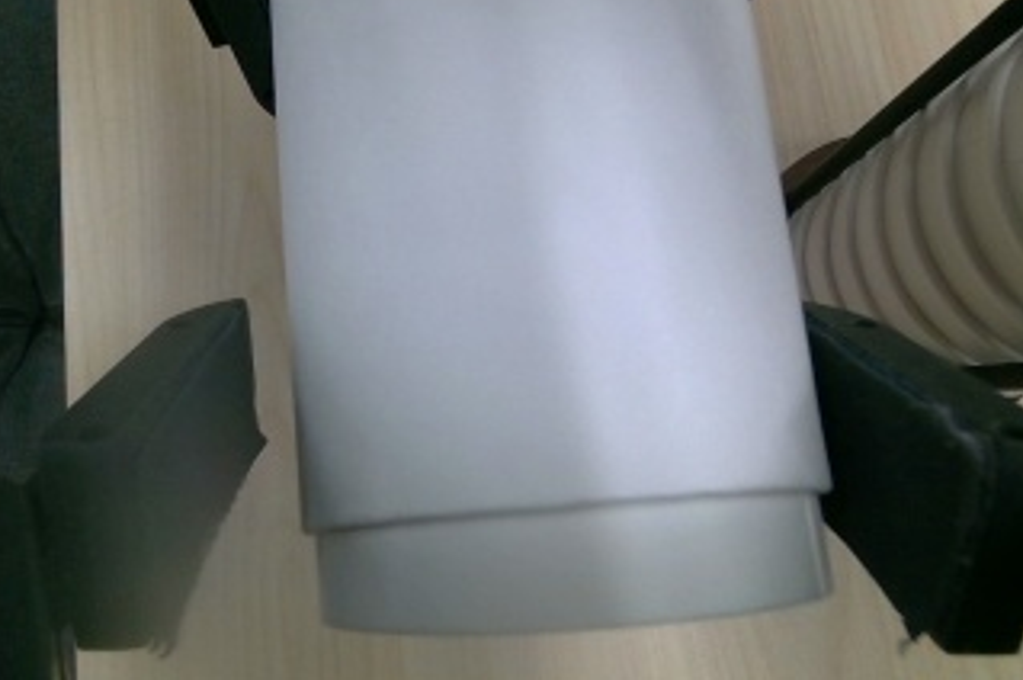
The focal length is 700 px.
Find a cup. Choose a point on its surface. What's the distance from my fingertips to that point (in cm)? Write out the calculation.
Where the fingertips would meet: pixel (503, 335), depth ~ 11.2 cm
Cup: pixel (524, 213), depth ~ 7.0 cm
Forward = object depth - fingertip depth = 7.0 - 11.2 = -4.2 cm
Right of the fingertips ~ -0.1 cm
Down from the fingertips ~ -1.5 cm
Total distance = sqrt(forward**2 + right**2 + down**2) = sqrt((-4.2)**2 + (-0.1)**2 + (-1.5)**2) = 4.5 cm
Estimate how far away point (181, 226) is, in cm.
26.0
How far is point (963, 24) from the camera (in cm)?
27.0
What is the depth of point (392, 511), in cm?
7.0
